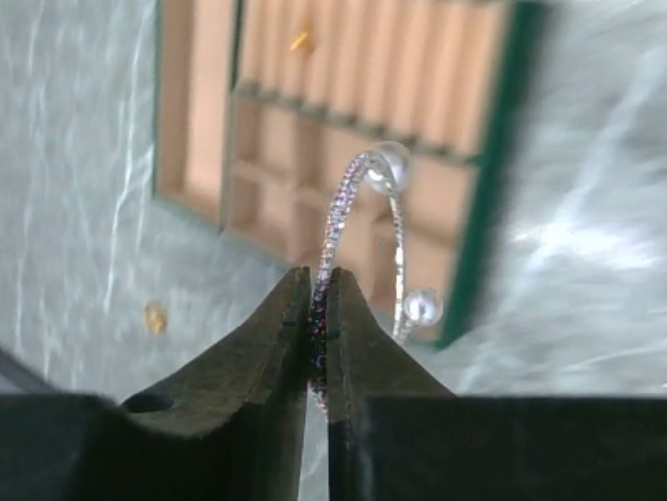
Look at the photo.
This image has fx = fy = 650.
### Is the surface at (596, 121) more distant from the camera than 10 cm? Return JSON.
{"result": true}

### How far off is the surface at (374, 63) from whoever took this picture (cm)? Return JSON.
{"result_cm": 27.9}

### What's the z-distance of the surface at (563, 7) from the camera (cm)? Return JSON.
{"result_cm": 24.0}

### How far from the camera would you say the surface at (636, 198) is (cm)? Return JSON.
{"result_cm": 24.3}

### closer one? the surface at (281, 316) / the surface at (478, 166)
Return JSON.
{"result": "surface at (281, 316)"}

